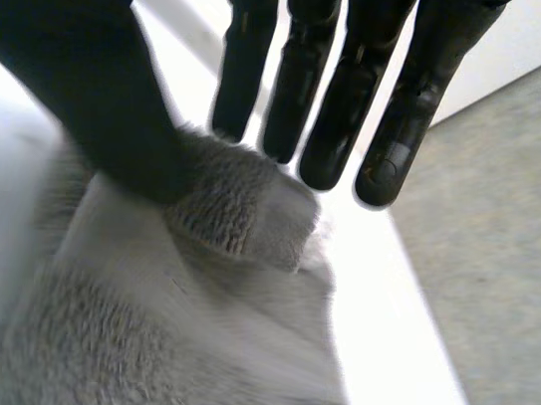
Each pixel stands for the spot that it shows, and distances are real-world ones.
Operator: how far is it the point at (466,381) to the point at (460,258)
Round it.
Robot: Around 8 inches, point to point.
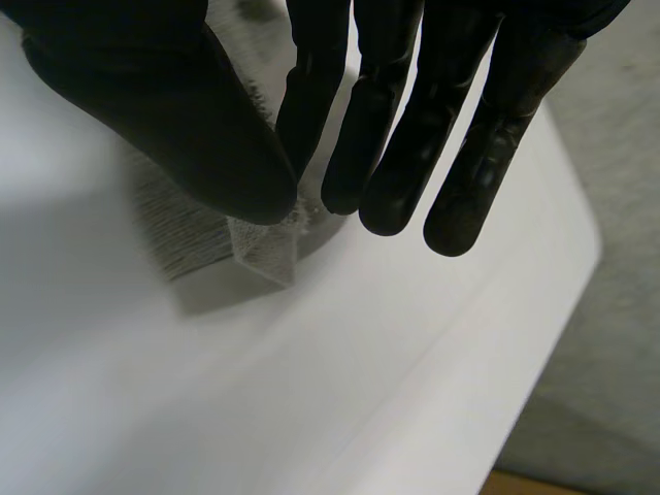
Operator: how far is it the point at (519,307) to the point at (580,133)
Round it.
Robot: Around 13 inches, point to point.
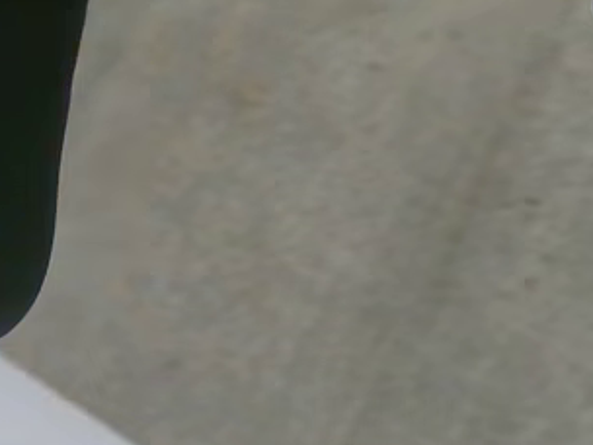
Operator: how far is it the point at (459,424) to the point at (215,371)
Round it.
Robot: Around 11 inches, point to point.
